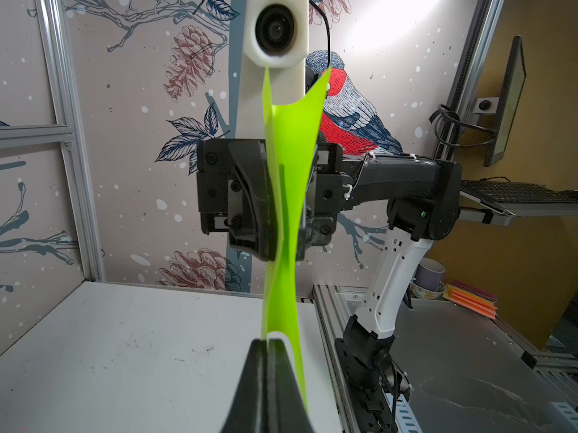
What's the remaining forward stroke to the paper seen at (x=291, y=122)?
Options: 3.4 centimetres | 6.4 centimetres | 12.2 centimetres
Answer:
3.4 centimetres
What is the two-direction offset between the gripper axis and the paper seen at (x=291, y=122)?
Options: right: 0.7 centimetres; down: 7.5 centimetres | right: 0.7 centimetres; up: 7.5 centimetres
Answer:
right: 0.7 centimetres; up: 7.5 centimetres
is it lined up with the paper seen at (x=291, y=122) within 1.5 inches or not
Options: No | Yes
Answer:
No
